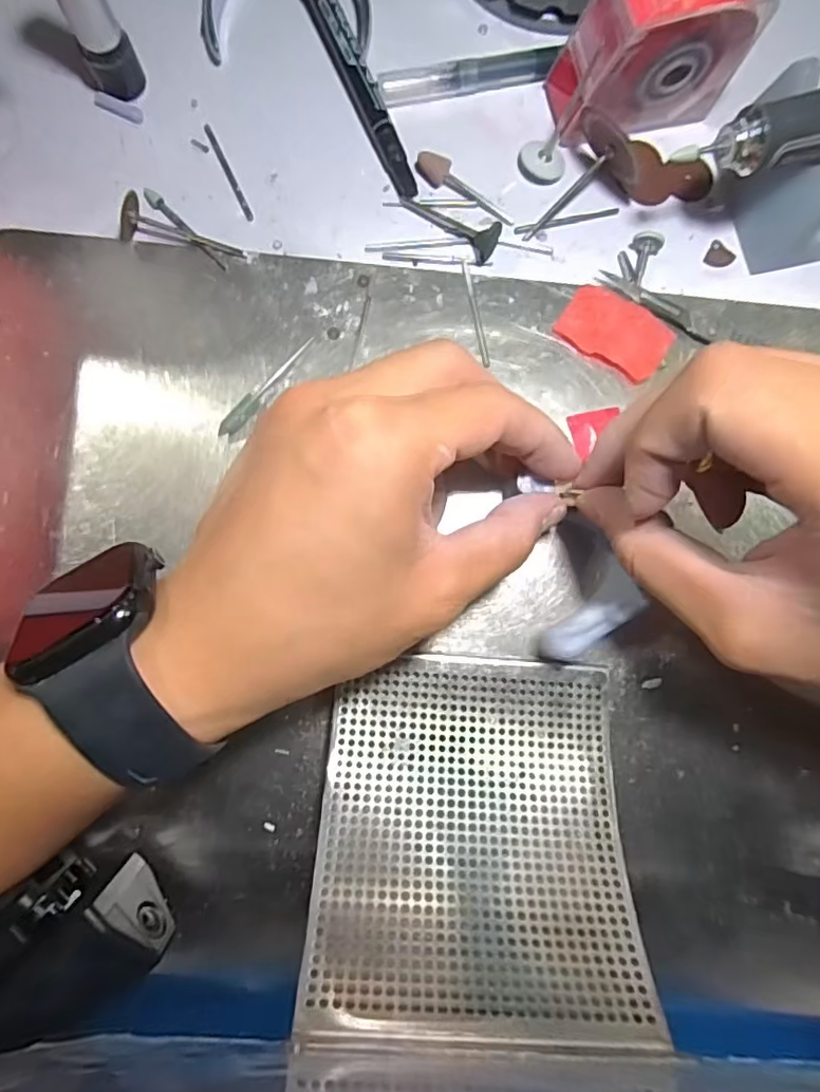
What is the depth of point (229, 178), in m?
0.23
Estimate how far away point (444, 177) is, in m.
0.23
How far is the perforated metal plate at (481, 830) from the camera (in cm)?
19.1
